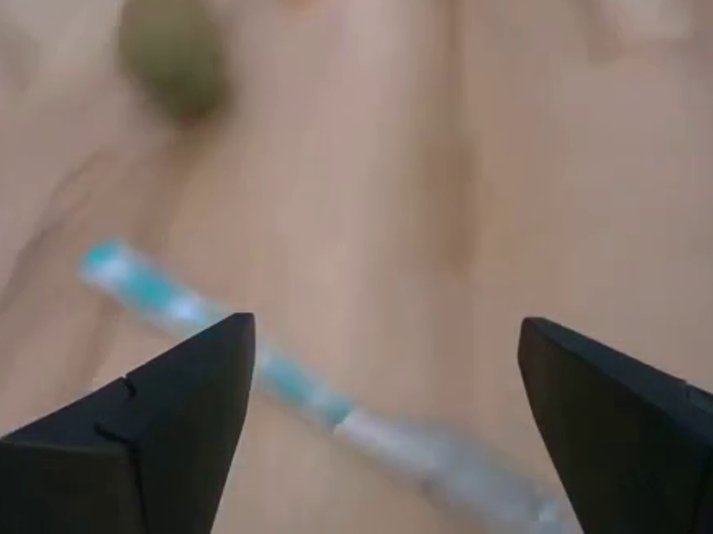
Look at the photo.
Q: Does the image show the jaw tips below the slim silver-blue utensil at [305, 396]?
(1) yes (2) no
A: (2)
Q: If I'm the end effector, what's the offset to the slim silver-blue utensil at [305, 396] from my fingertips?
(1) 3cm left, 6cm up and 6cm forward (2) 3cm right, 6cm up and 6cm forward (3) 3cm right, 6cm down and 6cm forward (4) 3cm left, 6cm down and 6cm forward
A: (4)
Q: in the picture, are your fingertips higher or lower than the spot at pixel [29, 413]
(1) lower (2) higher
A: (2)
